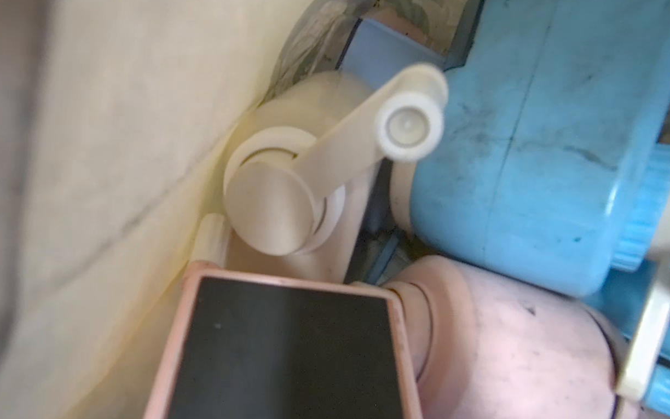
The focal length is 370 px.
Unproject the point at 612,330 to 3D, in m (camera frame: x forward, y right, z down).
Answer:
(0.121, 0.078, 0.033)

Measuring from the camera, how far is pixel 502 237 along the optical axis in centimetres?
11.4

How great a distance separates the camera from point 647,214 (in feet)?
0.35

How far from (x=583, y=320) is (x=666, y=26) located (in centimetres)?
7.2

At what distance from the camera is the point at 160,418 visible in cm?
6.2

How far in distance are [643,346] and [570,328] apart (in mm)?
15

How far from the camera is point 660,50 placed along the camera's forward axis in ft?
0.35

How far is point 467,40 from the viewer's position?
0.12 m

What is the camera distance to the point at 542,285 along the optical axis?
0.12 metres

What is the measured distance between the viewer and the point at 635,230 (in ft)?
0.35

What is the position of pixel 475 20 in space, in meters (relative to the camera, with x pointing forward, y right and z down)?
(0.125, 0.041, -0.053)

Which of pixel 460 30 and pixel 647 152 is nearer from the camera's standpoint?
pixel 647 152

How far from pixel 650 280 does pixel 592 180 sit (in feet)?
0.12

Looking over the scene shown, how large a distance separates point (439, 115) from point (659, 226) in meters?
0.08

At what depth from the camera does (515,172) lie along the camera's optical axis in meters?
0.11

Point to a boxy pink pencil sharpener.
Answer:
(284,415)

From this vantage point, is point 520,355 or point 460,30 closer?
point 520,355
